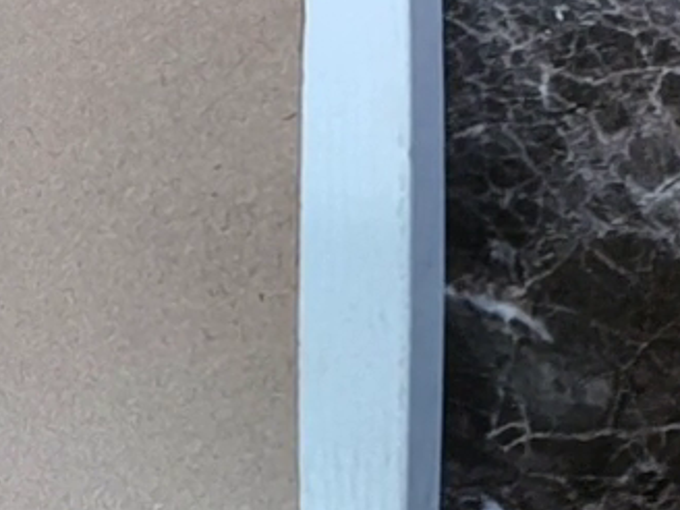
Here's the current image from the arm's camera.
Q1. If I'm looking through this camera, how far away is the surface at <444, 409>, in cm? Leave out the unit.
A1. 9.8

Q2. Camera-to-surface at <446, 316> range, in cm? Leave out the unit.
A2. 9.8

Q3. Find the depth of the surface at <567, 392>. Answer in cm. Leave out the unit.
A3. 9.0

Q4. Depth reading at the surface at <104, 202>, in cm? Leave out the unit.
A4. 11.5

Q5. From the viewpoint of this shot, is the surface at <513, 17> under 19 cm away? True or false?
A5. true

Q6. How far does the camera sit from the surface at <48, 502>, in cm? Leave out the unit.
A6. 11.8

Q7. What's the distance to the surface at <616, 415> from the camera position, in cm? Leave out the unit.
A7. 8.7

